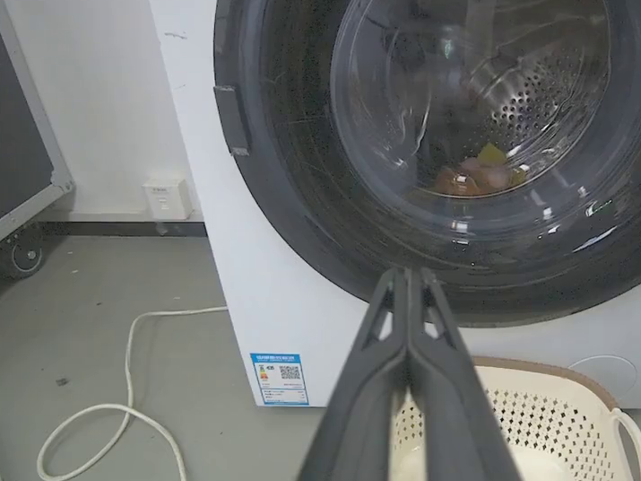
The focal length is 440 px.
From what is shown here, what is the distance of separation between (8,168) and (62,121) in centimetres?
16.8

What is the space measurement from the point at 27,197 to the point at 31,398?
0.487m

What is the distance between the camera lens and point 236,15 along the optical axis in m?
0.382

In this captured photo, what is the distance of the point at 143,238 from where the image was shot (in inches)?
50.12

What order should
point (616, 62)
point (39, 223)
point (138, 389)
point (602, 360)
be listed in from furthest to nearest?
point (39, 223), point (138, 389), point (602, 360), point (616, 62)

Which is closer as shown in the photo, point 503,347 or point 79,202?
point 503,347

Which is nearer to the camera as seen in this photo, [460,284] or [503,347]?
[460,284]

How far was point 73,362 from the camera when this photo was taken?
0.889m

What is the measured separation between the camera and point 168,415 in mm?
743

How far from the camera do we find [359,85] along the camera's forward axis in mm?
436

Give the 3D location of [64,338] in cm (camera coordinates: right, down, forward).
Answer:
(-49.1, 19.3, 95.4)

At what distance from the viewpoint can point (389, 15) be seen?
15.75 inches

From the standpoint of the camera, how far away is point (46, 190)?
115.7 centimetres

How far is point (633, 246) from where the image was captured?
392mm

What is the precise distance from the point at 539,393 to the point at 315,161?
41.1 centimetres

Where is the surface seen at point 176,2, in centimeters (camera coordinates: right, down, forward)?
(-12.2, -20.5, 41.1)

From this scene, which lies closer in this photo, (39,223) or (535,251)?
(535,251)

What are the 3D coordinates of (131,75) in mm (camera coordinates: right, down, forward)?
(-405, -359, 1061)

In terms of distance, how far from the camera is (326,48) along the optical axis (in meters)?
0.412

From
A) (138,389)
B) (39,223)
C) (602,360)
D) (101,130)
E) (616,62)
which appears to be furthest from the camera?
(39,223)

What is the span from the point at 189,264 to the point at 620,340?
0.936m

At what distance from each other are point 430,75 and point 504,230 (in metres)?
0.185

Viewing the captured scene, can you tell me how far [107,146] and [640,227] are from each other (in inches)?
45.31
